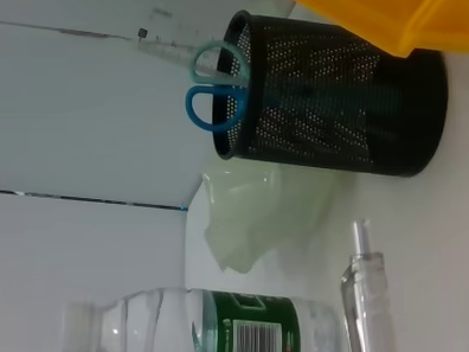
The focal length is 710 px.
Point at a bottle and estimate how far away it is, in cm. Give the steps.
Location: (168, 324)
Edge pixels: (64, 325), (338, 325)
Size in pixels = 338 - 64 = 274 px
Actual size ~ 17.5 cm
Distance from the camera = focal length * actual size / size in pixels = 710 * 17.5 / 274 = 45.3 cm
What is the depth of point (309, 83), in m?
0.365
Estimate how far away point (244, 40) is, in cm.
41.8
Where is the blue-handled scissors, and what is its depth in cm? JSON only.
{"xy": [218, 84], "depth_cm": 41.6}
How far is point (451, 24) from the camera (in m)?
0.278
